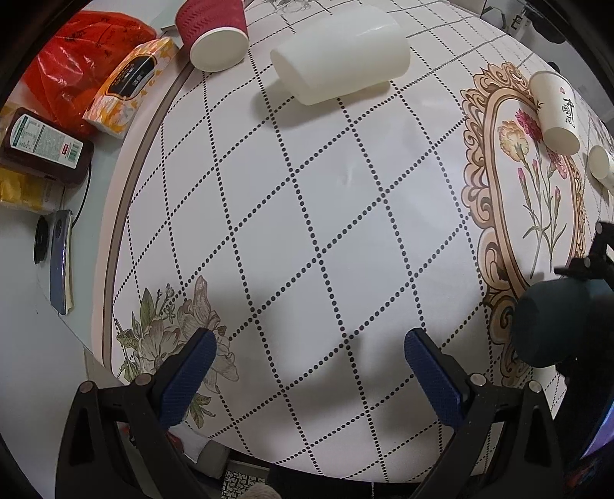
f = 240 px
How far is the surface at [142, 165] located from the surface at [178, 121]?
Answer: 91 millimeters
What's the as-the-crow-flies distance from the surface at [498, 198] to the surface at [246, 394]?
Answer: 410 millimeters
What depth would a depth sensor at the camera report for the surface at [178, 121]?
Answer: 285 millimeters
